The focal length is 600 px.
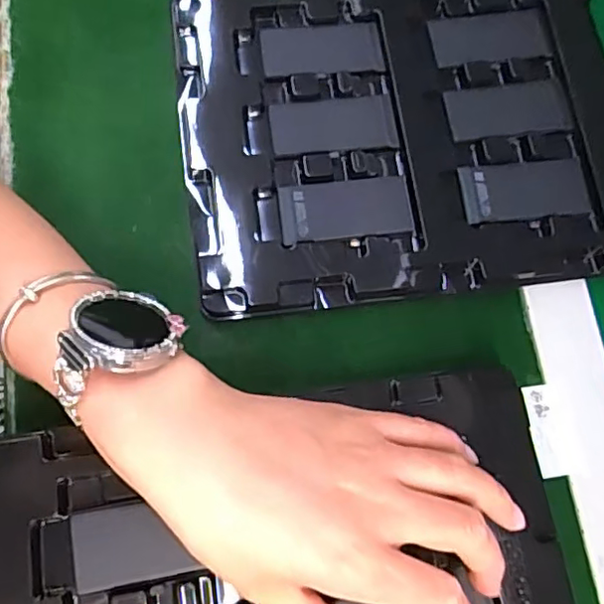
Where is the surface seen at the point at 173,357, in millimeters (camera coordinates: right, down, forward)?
(-54, 23, 253)

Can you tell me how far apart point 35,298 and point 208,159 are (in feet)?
0.450

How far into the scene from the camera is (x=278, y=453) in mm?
240

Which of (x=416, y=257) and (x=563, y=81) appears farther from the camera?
(x=563, y=81)

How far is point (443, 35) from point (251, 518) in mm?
320

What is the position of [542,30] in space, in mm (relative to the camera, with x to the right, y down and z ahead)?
(157, -178, 393)

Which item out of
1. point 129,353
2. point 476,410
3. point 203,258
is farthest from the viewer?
point 203,258

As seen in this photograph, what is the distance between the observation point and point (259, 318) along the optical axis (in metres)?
0.345

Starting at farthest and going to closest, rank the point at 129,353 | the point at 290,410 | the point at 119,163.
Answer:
the point at 119,163 > the point at 290,410 > the point at 129,353

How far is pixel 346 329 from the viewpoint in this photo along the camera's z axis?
34.6 cm

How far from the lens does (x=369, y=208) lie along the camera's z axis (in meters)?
0.358

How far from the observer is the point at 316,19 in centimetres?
38.9

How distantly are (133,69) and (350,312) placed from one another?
21.3cm

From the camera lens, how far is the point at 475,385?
1.006 feet

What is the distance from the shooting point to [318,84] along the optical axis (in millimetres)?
378

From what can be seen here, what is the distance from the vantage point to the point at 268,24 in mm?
385

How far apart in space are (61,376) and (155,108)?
206mm

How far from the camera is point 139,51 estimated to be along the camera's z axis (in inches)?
15.54

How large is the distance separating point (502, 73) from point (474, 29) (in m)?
0.035

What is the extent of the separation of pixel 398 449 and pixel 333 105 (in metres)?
0.220

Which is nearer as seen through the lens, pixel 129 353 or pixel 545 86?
pixel 129 353

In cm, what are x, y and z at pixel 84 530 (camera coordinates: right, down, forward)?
(-10.0, 10.6, 27.8)

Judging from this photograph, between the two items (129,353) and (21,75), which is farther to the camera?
(21,75)
